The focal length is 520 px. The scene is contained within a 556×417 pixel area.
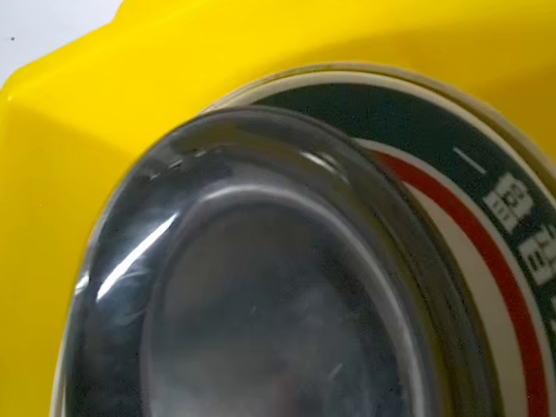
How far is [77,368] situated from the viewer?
0.16 meters

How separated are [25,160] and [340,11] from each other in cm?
14.7

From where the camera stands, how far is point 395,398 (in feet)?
0.35

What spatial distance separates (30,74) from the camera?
0.22 metres

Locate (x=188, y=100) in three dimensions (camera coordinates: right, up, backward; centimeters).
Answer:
(-3.8, 4.4, -22.6)

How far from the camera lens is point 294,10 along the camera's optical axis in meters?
0.17

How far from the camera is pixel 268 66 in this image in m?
0.20

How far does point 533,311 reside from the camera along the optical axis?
0.396 feet

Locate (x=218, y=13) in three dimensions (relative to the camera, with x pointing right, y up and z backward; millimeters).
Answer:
(-20, 63, -175)

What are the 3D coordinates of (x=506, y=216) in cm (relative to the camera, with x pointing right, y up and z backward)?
(5.7, -0.2, -12.5)

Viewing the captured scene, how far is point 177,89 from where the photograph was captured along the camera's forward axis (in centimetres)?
22.0

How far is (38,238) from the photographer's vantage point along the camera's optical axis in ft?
0.75

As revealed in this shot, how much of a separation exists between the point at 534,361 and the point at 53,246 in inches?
7.57

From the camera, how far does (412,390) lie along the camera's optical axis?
0.10 metres
